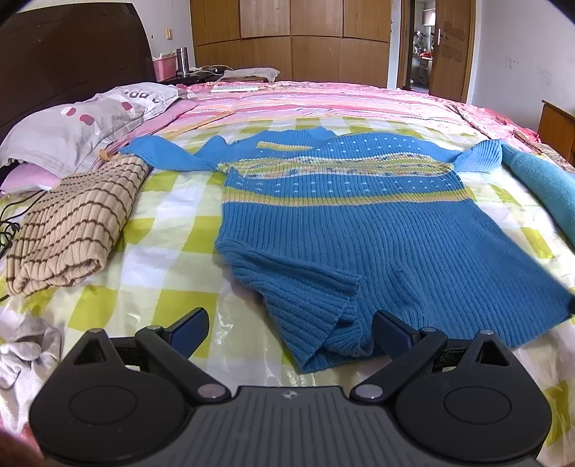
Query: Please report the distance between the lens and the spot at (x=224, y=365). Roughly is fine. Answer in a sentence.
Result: The spot at (x=224, y=365) has a depth from the camera of 18 cm.
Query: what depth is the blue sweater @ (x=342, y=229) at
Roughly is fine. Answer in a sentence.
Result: Along the camera's viewing axis, the blue sweater @ (x=342, y=229) is 27 cm out.
